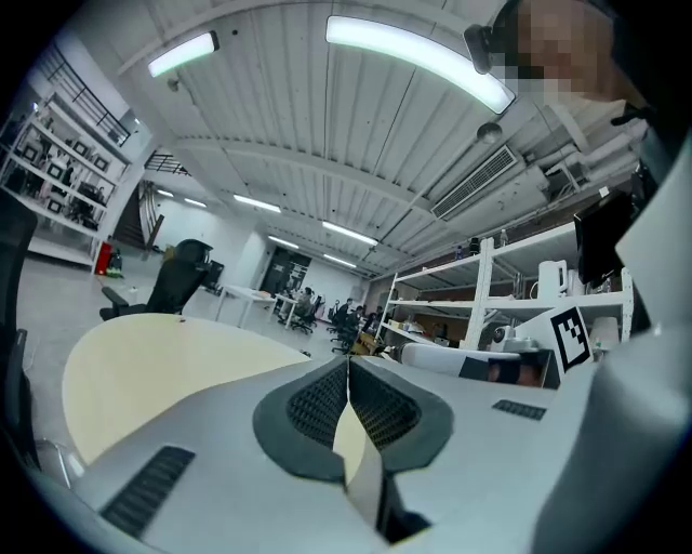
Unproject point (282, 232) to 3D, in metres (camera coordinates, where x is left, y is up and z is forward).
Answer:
(2.091, 1.406, 4.888)

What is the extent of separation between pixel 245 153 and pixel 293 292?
3436mm

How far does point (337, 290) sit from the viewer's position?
504.8cm

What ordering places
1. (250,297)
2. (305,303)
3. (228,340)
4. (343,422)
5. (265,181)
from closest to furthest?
(343,422)
(228,340)
(250,297)
(265,181)
(305,303)

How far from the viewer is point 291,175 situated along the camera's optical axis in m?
2.690

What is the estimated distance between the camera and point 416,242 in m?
3.636

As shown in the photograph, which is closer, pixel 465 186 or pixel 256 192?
pixel 465 186

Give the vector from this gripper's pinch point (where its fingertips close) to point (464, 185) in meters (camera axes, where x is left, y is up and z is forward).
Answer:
(-1.283, 1.068, 1.352)

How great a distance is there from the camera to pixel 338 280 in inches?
200.10

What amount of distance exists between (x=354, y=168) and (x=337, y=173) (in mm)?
275

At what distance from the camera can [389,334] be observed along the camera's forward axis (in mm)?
3727

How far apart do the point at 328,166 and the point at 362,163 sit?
1.614 ft

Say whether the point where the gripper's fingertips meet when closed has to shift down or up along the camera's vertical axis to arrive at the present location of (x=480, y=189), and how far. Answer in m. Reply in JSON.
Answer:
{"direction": "up", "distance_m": 1.000}

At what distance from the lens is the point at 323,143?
5.999ft

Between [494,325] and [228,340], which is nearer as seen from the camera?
[228,340]

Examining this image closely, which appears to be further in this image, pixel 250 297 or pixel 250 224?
pixel 250 224

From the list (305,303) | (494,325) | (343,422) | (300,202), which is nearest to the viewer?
(343,422)

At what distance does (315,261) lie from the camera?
4.998 meters

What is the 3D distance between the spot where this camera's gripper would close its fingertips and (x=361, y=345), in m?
3.154

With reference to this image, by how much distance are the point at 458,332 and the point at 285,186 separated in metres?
4.049

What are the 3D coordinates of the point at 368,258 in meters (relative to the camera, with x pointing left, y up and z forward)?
(-0.616, 0.577, 5.110)

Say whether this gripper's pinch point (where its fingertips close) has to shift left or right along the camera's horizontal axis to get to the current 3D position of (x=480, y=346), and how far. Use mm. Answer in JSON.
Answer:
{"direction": "right", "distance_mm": 1507}

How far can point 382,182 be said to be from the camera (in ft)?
7.037

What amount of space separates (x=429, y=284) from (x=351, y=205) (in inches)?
82.24

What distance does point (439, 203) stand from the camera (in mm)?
1931

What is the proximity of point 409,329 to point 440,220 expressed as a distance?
5.603ft

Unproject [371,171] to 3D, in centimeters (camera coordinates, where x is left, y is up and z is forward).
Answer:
(-32.8, 151.6, 211.5)
